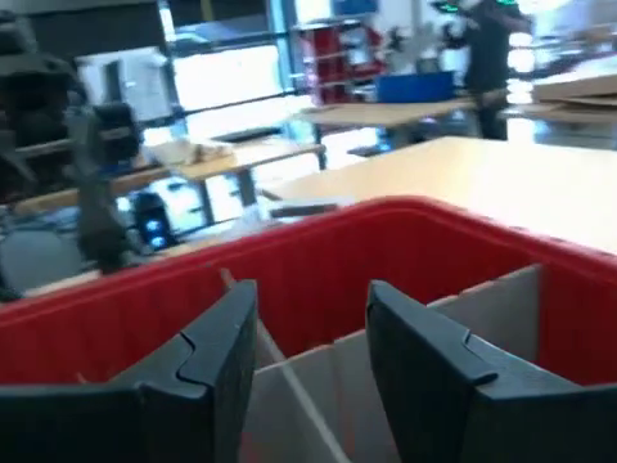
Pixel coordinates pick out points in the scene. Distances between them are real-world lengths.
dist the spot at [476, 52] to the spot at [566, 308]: 321.3 cm
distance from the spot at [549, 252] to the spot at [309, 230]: 20.5 cm
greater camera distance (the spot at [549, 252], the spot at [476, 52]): The spot at [476, 52]
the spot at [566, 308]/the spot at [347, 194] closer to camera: The spot at [566, 308]
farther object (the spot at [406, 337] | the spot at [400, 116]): The spot at [400, 116]
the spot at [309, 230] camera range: 42.0 cm
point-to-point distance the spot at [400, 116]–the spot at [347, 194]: 193.6 cm
